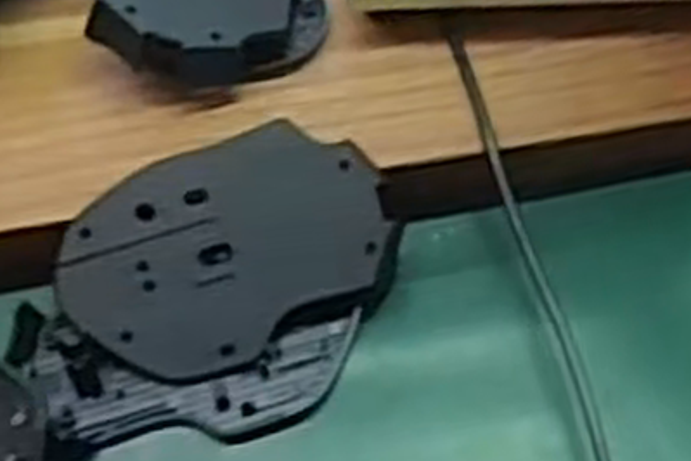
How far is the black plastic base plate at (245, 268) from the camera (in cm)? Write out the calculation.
Edge pixels: (71, 324), (377, 170)
Actual span: about 11.8 cm
Apparent span = sqrt((377 - 71)^2 + (324 - 170)^2) = 343 px
Focal length: about 1360 px
Distance from the camera = focal length * actual span / apparent span = 1360 * 11.8 / 343 = 46.8 cm
